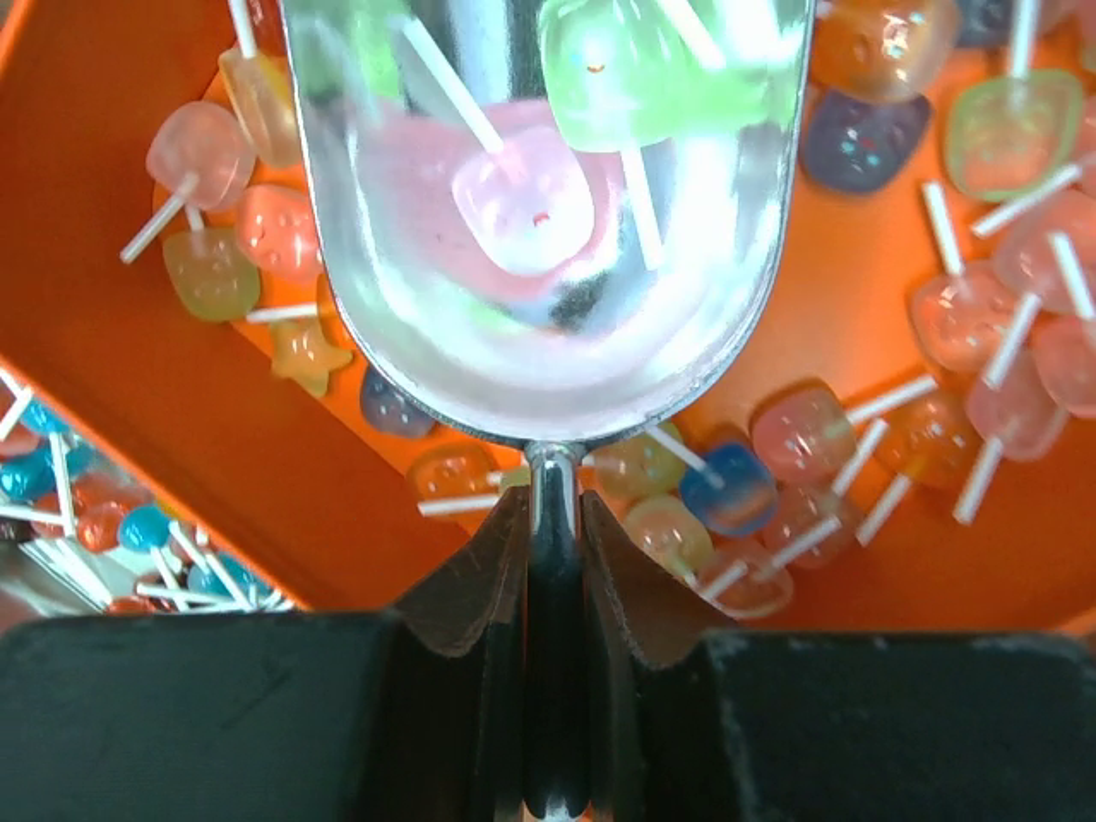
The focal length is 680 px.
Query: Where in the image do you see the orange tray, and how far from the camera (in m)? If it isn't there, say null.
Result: x=223, y=446, 0.146 m
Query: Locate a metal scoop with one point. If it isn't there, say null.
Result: x=548, y=257
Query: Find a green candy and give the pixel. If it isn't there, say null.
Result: x=634, y=69
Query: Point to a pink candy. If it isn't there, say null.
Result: x=512, y=197
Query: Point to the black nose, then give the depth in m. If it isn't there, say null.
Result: null
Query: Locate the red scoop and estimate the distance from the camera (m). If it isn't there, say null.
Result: null
